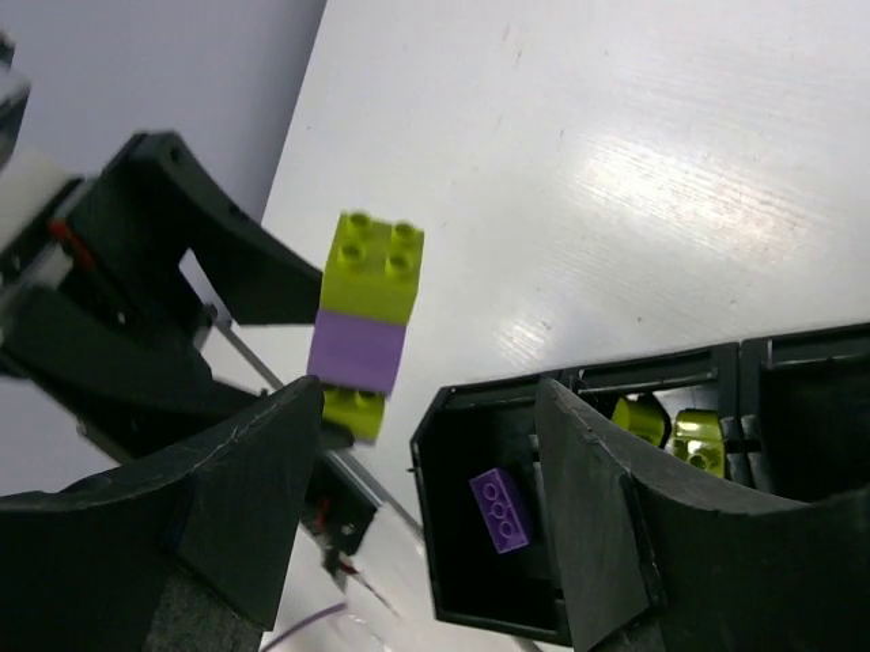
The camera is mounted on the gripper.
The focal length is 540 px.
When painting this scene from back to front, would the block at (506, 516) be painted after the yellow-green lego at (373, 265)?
No.
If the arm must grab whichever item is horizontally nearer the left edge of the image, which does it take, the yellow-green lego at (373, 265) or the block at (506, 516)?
The yellow-green lego.
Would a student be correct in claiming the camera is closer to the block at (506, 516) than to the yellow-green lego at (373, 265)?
No.
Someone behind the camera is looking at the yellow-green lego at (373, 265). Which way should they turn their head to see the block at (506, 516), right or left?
Right.
